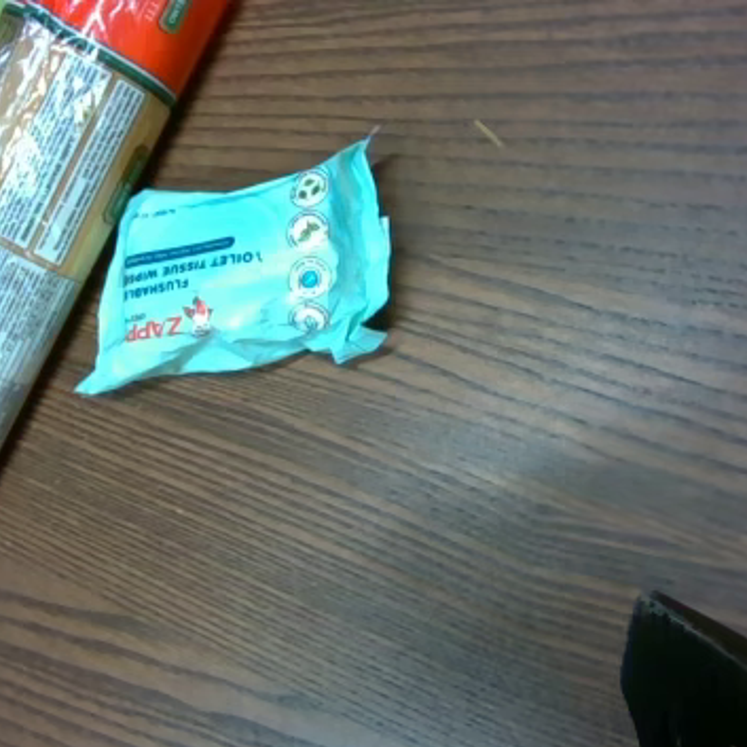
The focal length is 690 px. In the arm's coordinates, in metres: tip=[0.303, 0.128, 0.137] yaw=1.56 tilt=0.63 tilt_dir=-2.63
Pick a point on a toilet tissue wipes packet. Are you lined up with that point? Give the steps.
Toilet tissue wipes packet: at (248, 267)
Going straight down, the gripper lands at: (437, 528)
Offset right in the picture ~ -0.056 m
Offset up in the picture ~ 0.085 m
Picture right, in the arm's axes = (cos(yaw), sin(yaw)) = (cos(1.56), sin(1.56)) = (0.011, 1.000)
Picture up, in the arm's axes = (-sin(yaw), cos(yaw)) = (-1.000, 0.011)
Move = offset right * picture right + offset up * picture up = -0.056 * (0.011, 1.000) + 0.085 * (-1.000, 0.011) = (-0.086, -0.055) m
Goal = tip + move = (0.303, 0.128) + (-0.086, -0.055) = (0.217, 0.073) m
Length of the move = sqrt((-0.086)**2 + (-0.055)**2) = 0.102 m
Lined up (within 0.02 m)? 0.102 >= 0.02, so no
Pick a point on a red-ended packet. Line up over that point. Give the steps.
Red-ended packet: at (89, 64)
Going straight down, the gripper lands at: (437, 528)
Offset right in the picture ~ -0.119 m
Offset up in the picture ~ 0.167 m
Picture right, in the arm's axes = (cos(yaw), sin(yaw)) = (cos(1.56), sin(1.56)) = (0.011, 1.000)
Picture up, in the arm's axes = (-sin(yaw), cos(yaw)) = (-1.000, 0.011)
Move = offset right * picture right + offset up * picture up = -0.119 * (0.011, 1.000) + 0.167 * (-1.000, 0.011) = (-0.168, -0.117) m
Goal = tip + move = (0.303, 0.128) + (-0.168, -0.117) = (0.135, 0.011) m
Length of the move = sqrt((-0.168)**2 + (-0.117)**2) = 0.205 m
Lined up before moving (within 0.02 m)? 0.205 >= 0.02, so no
